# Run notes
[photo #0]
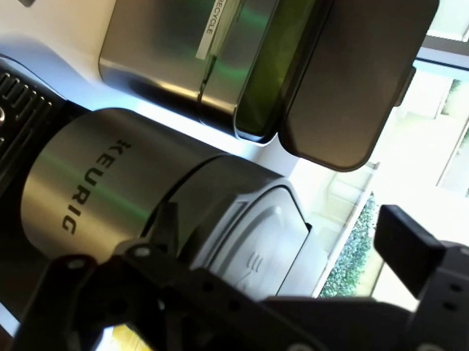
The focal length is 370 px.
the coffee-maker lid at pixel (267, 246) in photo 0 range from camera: 21.4 centimetres.
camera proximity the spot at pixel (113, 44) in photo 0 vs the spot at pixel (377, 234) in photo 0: The spot at pixel (377, 234) in photo 0.
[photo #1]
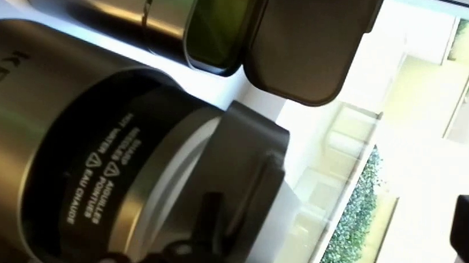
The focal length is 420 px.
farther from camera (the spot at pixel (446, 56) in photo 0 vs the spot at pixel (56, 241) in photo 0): The spot at pixel (446, 56) in photo 0.
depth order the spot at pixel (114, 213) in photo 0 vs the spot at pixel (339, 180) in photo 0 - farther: The spot at pixel (339, 180) in photo 0.
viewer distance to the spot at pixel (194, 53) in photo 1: 42.1 centimetres.
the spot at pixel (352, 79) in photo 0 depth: 43.2 centimetres.
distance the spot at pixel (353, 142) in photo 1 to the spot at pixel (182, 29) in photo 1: 154.5 centimetres.
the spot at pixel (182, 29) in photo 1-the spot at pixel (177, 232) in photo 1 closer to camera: The spot at pixel (177, 232) in photo 1.
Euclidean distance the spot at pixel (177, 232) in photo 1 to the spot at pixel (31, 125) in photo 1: 7.9 centimetres.
